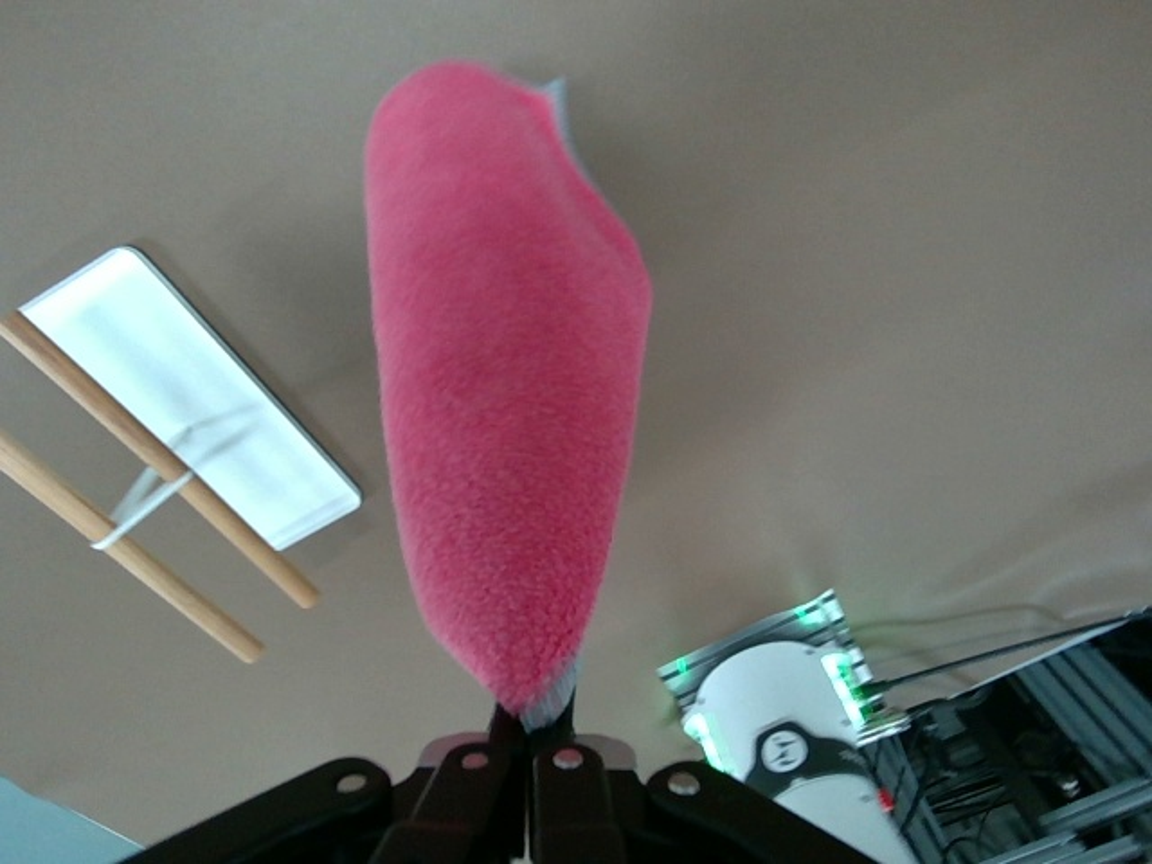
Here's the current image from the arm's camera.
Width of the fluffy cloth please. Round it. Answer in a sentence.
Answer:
I'd estimate 6 cm.
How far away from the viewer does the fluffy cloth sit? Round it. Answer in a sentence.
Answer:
It's 16 cm away.
